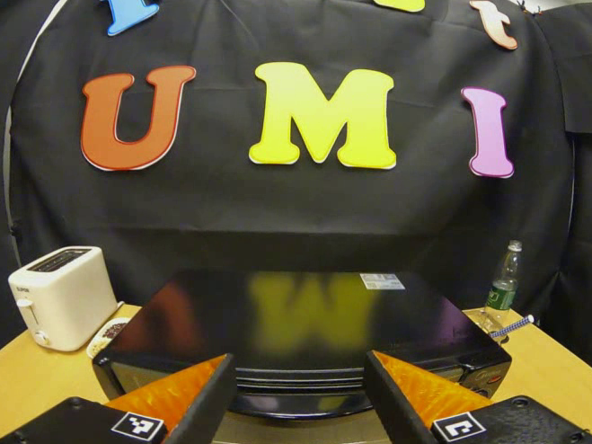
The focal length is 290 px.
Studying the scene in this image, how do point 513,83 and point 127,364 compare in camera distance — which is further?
point 513,83

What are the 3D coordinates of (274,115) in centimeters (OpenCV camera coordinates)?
(-4.9, -26.8, 59.5)

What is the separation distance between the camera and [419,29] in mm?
607

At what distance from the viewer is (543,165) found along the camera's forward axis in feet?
1.963

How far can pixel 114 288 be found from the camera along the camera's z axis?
1.932ft

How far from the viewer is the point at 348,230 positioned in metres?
0.641

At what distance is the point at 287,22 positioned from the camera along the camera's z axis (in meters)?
0.567

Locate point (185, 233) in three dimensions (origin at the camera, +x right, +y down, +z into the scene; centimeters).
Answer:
(-24.4, 2.6, 60.0)

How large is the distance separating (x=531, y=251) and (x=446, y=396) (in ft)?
2.715

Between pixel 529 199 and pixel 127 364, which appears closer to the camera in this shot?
pixel 127 364

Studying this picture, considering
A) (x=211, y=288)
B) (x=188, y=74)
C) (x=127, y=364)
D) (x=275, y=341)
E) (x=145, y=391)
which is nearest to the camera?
(x=145, y=391)

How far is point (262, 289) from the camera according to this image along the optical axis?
0.942ft

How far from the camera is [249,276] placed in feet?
1.058

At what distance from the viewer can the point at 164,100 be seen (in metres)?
0.559

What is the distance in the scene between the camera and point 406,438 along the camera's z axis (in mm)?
68

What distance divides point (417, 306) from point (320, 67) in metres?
0.629

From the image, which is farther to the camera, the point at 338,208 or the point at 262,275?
the point at 338,208

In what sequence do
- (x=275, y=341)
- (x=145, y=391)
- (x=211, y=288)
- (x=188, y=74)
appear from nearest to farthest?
(x=145, y=391) < (x=275, y=341) < (x=211, y=288) < (x=188, y=74)

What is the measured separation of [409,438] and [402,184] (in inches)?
24.98

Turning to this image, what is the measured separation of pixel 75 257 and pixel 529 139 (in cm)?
115.1

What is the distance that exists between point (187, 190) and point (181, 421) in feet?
1.890

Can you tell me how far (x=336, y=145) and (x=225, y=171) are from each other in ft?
0.830

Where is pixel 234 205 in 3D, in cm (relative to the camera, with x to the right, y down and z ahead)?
(-13.1, -4.1, 60.7)
